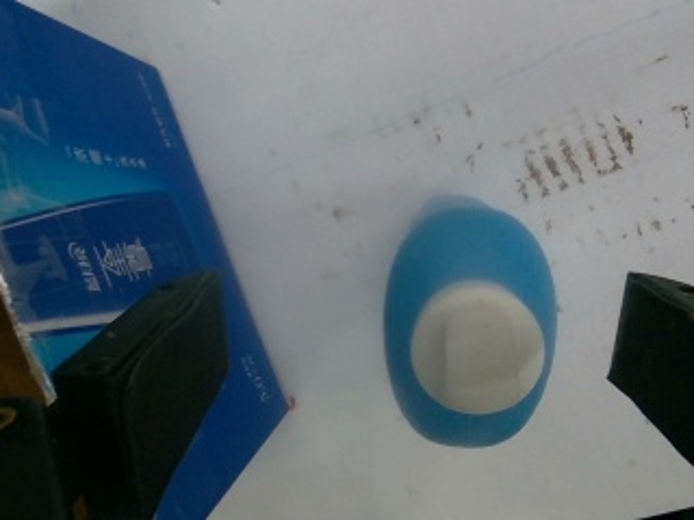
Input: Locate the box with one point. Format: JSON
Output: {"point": [96, 237]}
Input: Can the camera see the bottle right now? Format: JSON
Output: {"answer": true}
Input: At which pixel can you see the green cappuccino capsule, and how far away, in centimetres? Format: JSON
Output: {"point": null, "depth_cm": null}
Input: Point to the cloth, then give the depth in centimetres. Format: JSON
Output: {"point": null, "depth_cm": null}
